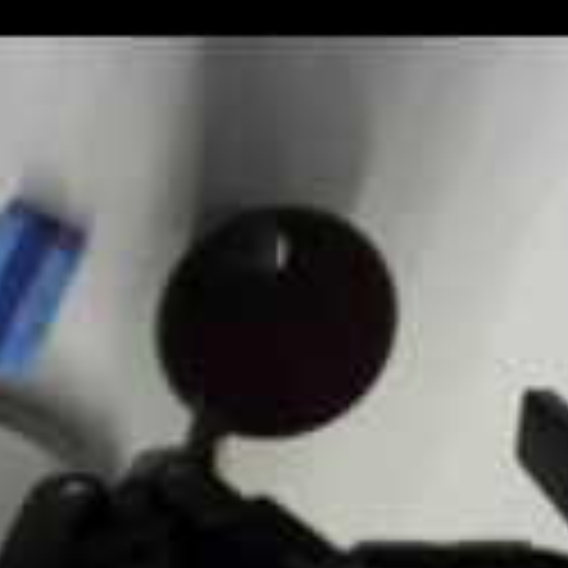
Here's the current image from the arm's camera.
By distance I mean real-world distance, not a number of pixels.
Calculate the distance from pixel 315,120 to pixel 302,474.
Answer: 0.236 m
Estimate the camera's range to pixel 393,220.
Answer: 0.346 m
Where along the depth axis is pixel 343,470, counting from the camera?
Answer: 0.386 m
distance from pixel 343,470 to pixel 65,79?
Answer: 0.300 m
